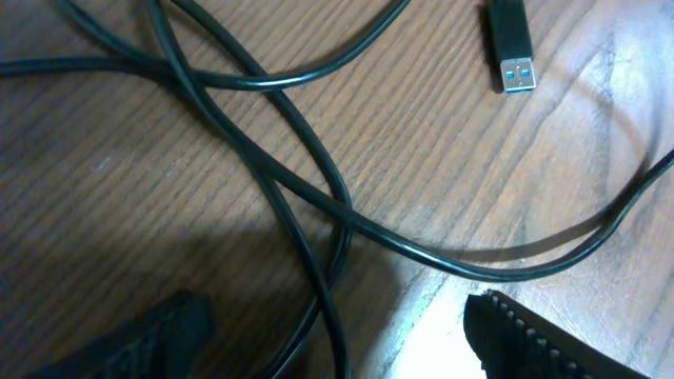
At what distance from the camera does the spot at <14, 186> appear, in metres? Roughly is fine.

0.09 m

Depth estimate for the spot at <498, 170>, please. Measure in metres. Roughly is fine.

0.14 m

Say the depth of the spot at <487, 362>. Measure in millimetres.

95 mm

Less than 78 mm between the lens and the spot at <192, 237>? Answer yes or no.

No

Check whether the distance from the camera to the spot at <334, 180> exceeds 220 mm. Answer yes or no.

No

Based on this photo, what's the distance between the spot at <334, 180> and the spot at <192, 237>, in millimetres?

48 mm

